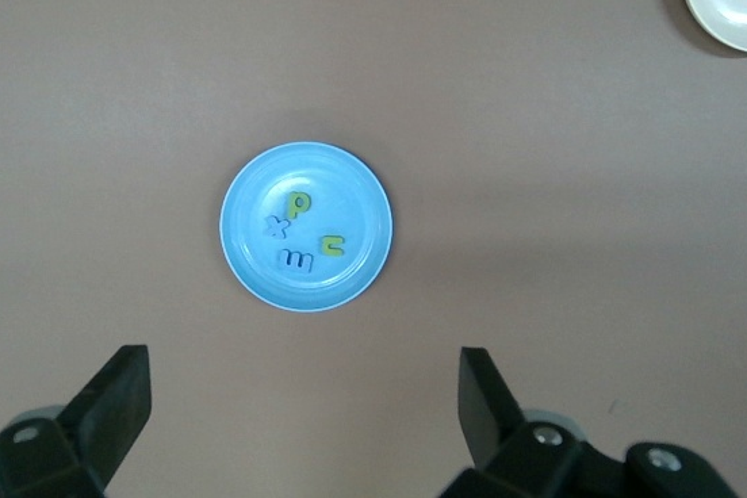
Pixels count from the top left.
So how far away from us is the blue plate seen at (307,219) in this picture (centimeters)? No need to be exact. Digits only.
63
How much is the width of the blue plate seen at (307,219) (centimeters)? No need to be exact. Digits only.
20
